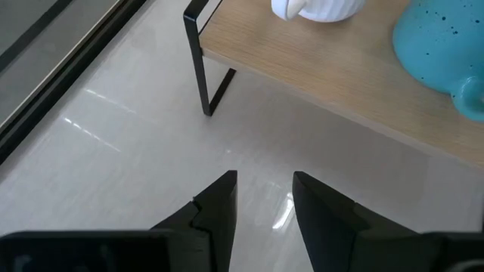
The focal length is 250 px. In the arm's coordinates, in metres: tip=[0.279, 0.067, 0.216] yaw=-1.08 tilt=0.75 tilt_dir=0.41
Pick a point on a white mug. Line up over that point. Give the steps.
White mug: pixel (320, 10)
Spot straight below the gripper: (239, 220)
Offset right in the image ≈ 0.057 m
Offset up in the image ≈ 0.153 m
Image right, in the arm's axes = (cos(yaw), sin(yaw)) = (cos(-1.08), sin(-1.08)) = (0.471, -0.882)
Image up, in the arm's axes = (-sin(yaw), cos(yaw)) = (0.882, 0.471)
Move = offset right × image right + offset up × image up = 0.057 × (0.471, -0.882) + 0.153 × (0.882, 0.471) = (0.162, 0.022) m
New position = tip + move = (0.279, 0.067) + (0.162, 0.022) = (0.441, 0.089) m
Distance to move = √(0.162² + 0.022²) = 0.163 m
Already lined up (within 0.02 m)? 0.163 ≥ 0.02, so no
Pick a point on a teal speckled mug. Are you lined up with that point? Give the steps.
Teal speckled mug: pixel (439, 27)
Spot straight below the gripper: (239, 220)
Offset right in the image ≈ 0.132 m
Offset up in the image ≈ 0.116 m
Image right, in the arm's axes = (cos(yaw), sin(yaw)) = (cos(-1.08), sin(-1.08)) = (0.471, -0.882)
Image up, in the arm's axes = (-sin(yaw), cos(yaw)) = (0.882, 0.471)
Move = offset right × image right + offset up × image up = 0.132 × (0.471, -0.882) + 0.116 × (0.882, 0.471) = (0.164, -0.062) m
New position = tip + move = (0.279, 0.067) + (0.164, -0.062) = (0.443, 0.005) m
Distance to move = √(0.164² + (-0.062)²) = 0.175 m
Lined up (within 0.02 m)? 0.175 ≥ 0.02, so no
